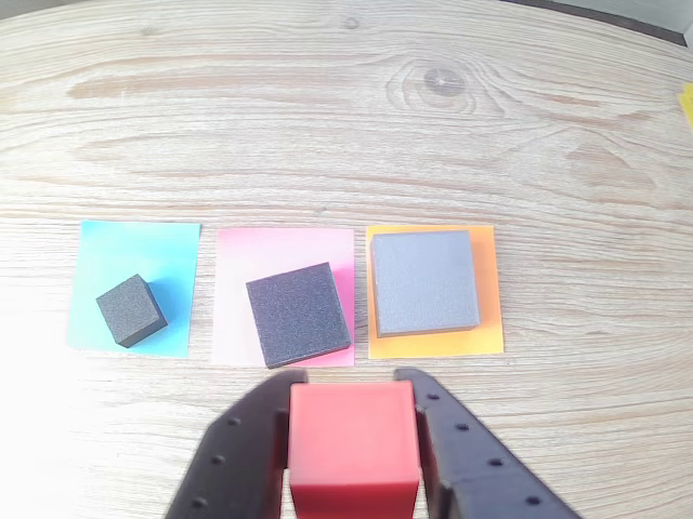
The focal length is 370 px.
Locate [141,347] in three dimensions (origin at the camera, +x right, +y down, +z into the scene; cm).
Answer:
(-20.7, 8.5, 38.5)

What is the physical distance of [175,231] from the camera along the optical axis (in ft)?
1.345

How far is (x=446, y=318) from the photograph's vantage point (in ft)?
1.202

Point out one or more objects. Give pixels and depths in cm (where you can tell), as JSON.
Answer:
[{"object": "tiny red cube", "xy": [354, 443]}, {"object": "smallest black block", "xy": [131, 308], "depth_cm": 37.5}, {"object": "largest grey block", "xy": [423, 281], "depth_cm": 37.3}]

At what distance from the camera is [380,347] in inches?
15.15

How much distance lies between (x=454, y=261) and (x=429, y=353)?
9.8cm

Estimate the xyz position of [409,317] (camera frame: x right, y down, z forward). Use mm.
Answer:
(64, 51, 366)

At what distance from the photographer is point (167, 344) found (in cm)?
38.5

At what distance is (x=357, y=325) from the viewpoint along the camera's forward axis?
0.386 meters

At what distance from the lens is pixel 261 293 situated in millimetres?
366

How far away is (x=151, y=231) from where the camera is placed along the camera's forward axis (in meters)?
0.411

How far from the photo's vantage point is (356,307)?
0.391 metres
